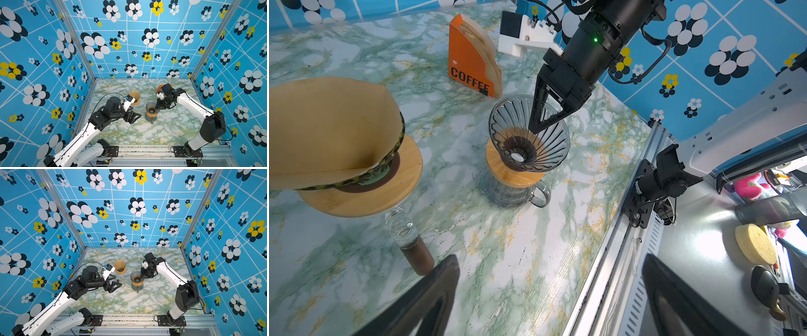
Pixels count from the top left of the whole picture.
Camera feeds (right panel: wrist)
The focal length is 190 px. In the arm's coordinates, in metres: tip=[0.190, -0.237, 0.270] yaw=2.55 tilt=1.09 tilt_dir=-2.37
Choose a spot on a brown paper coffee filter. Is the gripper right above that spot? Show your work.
Brown paper coffee filter: at (326, 124)
Where the gripper would land: (487, 280)
Offset right in the image ≈ -0.178 m
Offset up in the image ≈ 0.108 m
Image right, in the arm's axes = (cos(yaw), sin(yaw)) = (cos(2.55), sin(2.55)) = (-0.830, 0.558)
Image up, in the arm's axes = (-sin(yaw), cos(yaw)) = (-0.558, -0.830)
Move = offset right · image right + offset up · image up = -0.178 · (-0.830, 0.558) + 0.108 · (-0.558, -0.830) = (0.087, -0.189) m
Goal = tip + move = (0.190, -0.237) + (0.087, -0.189) = (0.277, -0.426) m
Length of the move = √(0.087² + (-0.189)²) = 0.208 m
Lined up (within 0.02 m)? 0.208 ≥ 0.02, so no
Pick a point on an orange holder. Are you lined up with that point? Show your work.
Orange holder: at (467, 58)
Where the gripper would land: (487, 280)
Offset right in the image ≈ -0.113 m
Offset up in the image ≈ 0.372 m
Image right, in the arm's axes = (cos(yaw), sin(yaw)) = (cos(2.55), sin(2.55)) = (-0.830, 0.558)
Image up, in the arm's axes = (-sin(yaw), cos(yaw)) = (-0.558, -0.830)
Move = offset right · image right + offset up · image up = -0.113 · (-0.830, 0.558) + 0.372 · (-0.558, -0.830) = (-0.114, -0.372) m
Goal = tip + move = (0.190, -0.237) + (-0.114, -0.372) = (0.076, -0.609) m
Length of the move = √((-0.114)² + (-0.372)²) = 0.389 m
Lined up (within 0.02 m)? 0.389 ≥ 0.02, so no
